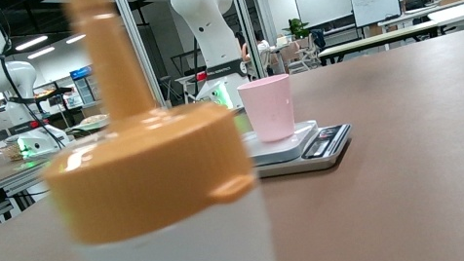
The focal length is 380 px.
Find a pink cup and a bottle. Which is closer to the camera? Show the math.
Pink cup: at (267, 100), depth: about 51.5 cm
Bottle: at (159, 200), depth: about 8.6 cm
Comparison: 8.6 < 51.5
Answer: bottle
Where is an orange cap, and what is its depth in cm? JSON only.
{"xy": [163, 166], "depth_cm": 8.6}
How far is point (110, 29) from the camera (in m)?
0.10
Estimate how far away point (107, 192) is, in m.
0.08
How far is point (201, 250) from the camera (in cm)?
9.3
